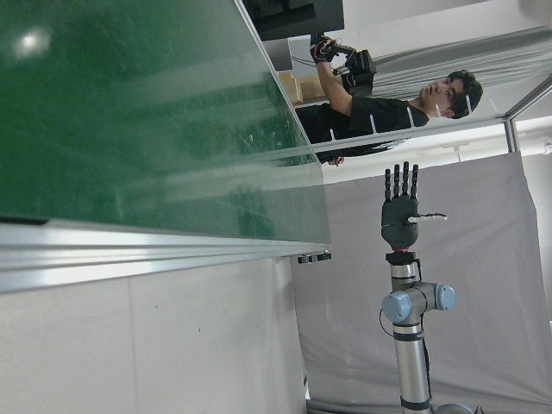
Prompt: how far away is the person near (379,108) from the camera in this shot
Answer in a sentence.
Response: The distance between the camera and the person near (379,108) comes out to 166.6 centimetres.

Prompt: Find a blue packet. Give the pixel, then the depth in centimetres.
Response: I don't see any blue packet in this image.

